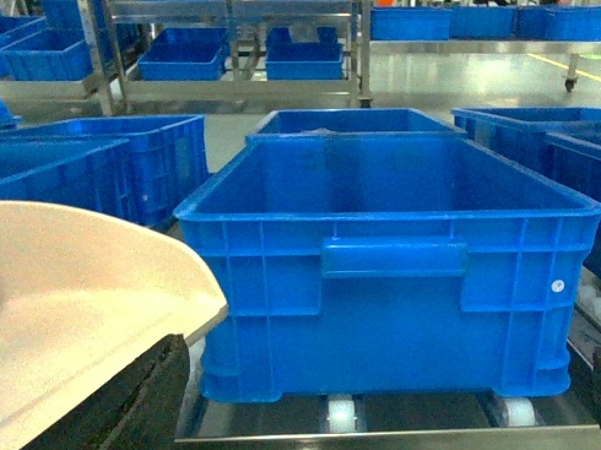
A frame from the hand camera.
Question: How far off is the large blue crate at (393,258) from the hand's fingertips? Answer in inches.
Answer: Approximately 10in.

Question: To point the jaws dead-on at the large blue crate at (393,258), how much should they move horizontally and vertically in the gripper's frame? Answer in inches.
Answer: Right 1in, down 4in.

